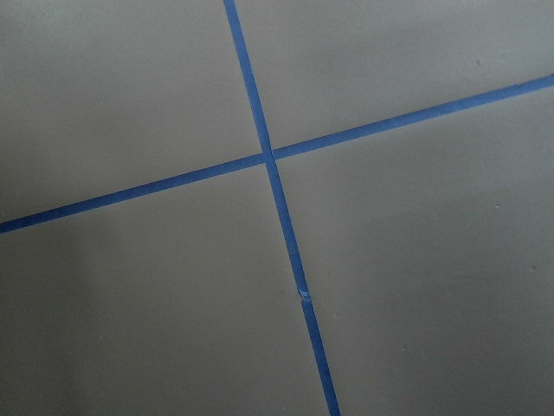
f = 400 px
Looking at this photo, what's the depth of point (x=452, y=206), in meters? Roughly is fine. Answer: Approx. 0.37 meters.
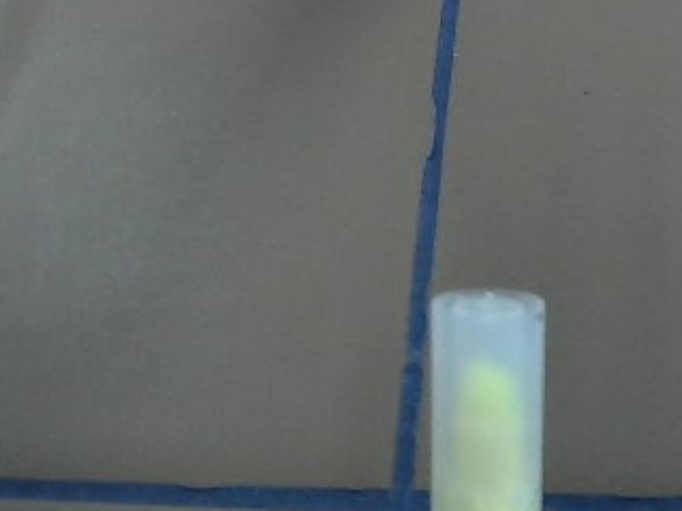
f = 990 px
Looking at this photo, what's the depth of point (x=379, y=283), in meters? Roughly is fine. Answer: Approx. 0.45 meters.
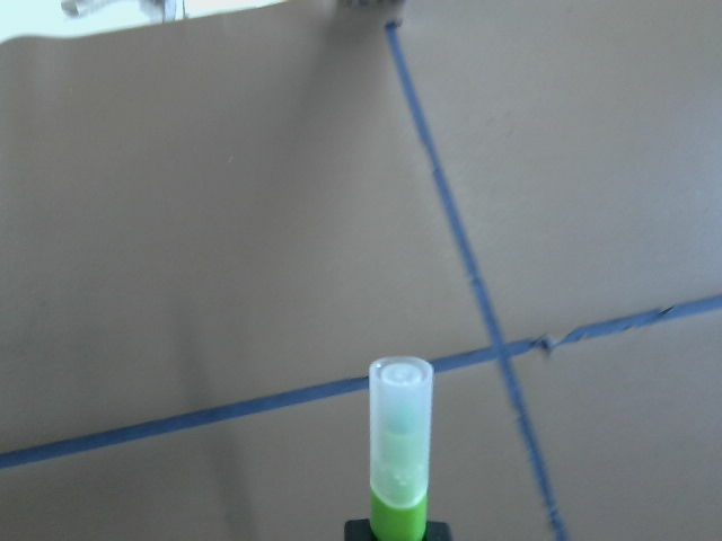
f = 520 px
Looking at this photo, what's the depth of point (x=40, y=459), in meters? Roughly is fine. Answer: Approx. 0.34 meters.
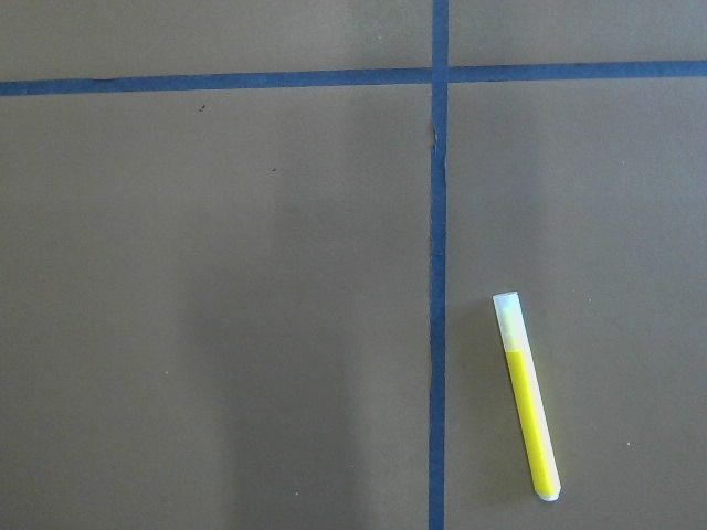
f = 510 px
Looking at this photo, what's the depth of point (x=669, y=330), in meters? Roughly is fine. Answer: Approx. 0.32 meters.
